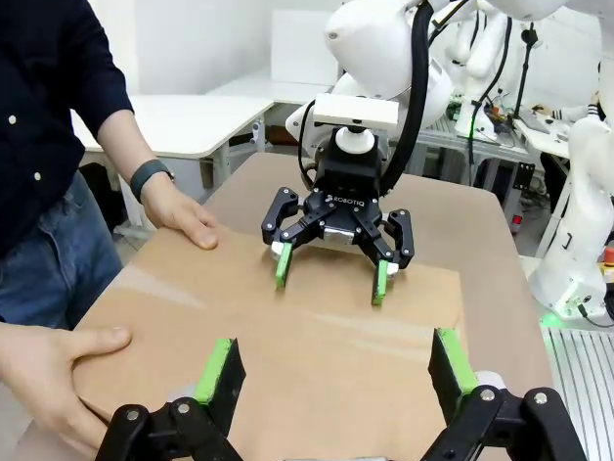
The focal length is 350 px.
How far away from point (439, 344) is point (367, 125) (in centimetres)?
25.8

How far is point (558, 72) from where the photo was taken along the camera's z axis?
2.21 m

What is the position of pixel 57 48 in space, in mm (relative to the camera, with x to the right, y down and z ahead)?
(-336, -245, 347)

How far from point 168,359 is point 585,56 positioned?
340.6cm

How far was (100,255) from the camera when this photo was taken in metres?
0.55

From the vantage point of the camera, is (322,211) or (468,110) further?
(468,110)

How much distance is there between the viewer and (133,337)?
277mm

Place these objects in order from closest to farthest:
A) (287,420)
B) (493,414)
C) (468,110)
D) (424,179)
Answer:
1. (493,414)
2. (287,420)
3. (424,179)
4. (468,110)

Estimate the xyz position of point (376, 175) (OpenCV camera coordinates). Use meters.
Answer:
(0.075, -0.059, 0.372)

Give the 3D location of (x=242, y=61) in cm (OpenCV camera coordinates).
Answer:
(-47.3, -124.7, 239.3)

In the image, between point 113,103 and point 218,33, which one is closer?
point 113,103

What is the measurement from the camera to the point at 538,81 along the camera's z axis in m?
2.30

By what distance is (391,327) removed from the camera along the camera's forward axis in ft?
1.06

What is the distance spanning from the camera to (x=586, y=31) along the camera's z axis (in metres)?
1.94

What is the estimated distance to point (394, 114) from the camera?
1.086ft

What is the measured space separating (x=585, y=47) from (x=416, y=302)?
318.9 centimetres

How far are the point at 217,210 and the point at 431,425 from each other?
50.2 cm

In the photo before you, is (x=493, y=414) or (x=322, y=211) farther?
(x=322, y=211)

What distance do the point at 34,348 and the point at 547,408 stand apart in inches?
12.76

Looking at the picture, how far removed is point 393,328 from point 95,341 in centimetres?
26.9

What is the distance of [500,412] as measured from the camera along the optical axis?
0.09m

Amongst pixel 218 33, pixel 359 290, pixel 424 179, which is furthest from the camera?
pixel 218 33

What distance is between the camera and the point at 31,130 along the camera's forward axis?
35.3cm
